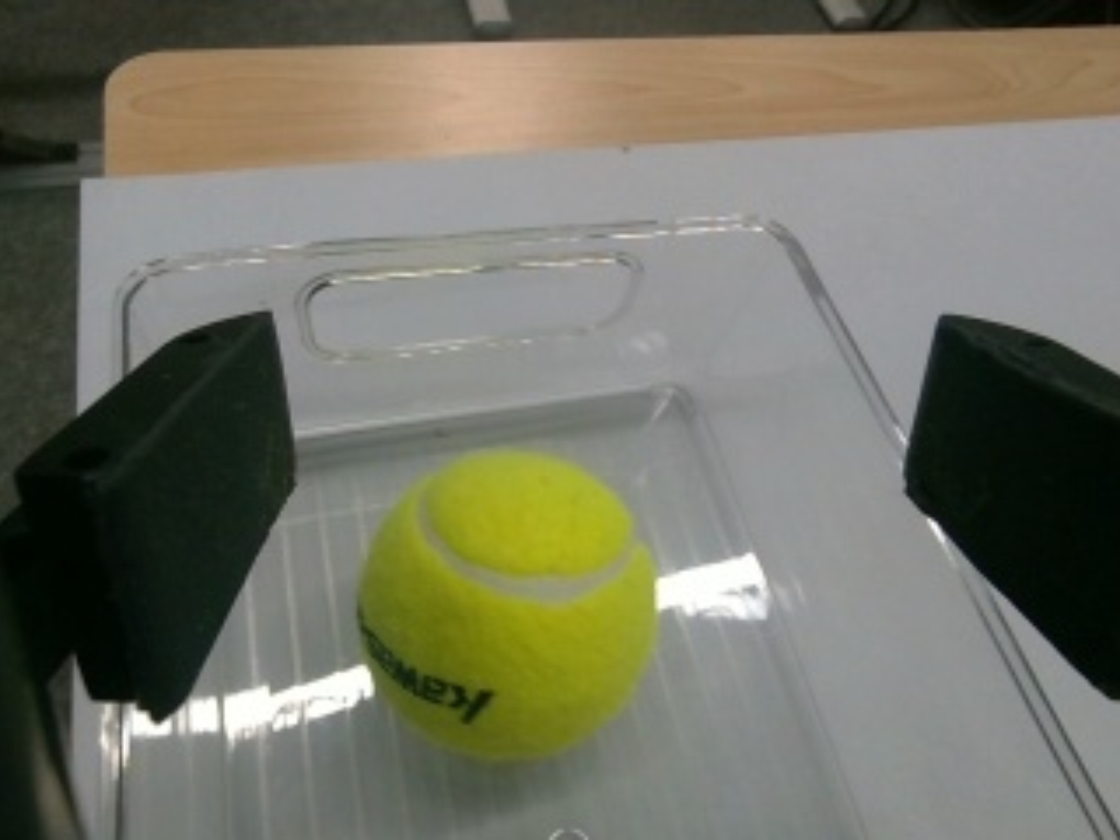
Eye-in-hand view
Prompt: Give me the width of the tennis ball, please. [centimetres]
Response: 5.9 cm

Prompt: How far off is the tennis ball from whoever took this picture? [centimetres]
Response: 14.0 cm

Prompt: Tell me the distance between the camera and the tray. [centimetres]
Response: 23.2 cm

